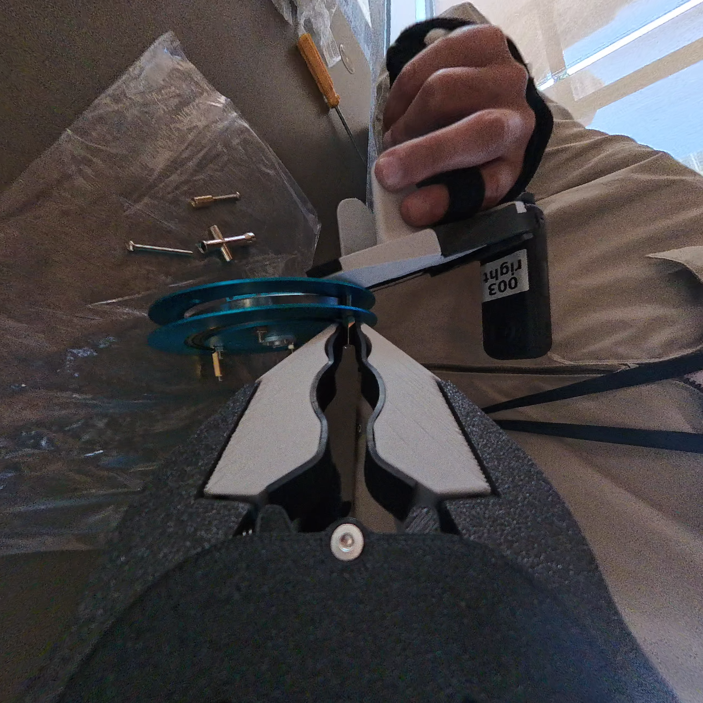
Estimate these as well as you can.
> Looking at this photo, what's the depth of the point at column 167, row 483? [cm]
About 6.5 cm from the camera.
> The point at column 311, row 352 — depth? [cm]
Maybe 10.8 cm.
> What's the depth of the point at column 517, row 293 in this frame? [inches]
Roughly 8.1 in from the viewpoint.
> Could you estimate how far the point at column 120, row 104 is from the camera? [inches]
7.0 in or so.
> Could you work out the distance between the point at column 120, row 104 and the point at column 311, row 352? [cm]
Just about 20.6 cm.
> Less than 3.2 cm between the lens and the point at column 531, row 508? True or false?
false
